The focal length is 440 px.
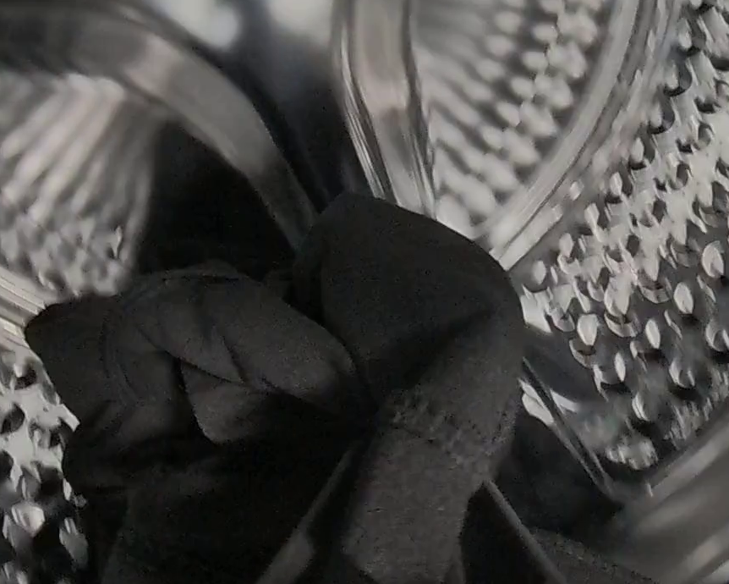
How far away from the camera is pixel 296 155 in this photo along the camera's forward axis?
200 millimetres

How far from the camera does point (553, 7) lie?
19.8 centimetres

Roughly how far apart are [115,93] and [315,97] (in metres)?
0.089

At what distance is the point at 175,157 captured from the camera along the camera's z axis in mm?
193

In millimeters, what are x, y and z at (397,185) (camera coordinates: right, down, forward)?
(18, -57, 233)

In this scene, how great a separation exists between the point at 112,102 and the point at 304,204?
103mm

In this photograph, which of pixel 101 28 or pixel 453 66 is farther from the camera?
pixel 453 66

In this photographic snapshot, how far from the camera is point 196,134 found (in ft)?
0.607

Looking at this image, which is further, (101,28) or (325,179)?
(325,179)

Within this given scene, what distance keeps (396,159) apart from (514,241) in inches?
4.32

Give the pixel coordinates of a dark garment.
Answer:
[267, 371]

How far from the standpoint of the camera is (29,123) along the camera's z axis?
0.169 m

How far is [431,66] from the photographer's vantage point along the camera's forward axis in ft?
0.653

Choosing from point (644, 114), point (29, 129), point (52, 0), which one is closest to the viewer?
point (52, 0)

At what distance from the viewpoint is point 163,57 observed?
0.512 ft

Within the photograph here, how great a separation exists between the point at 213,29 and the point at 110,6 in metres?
0.043

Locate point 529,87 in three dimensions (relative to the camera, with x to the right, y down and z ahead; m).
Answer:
(0.098, -0.119, 0.230)

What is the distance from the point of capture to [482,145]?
247 mm
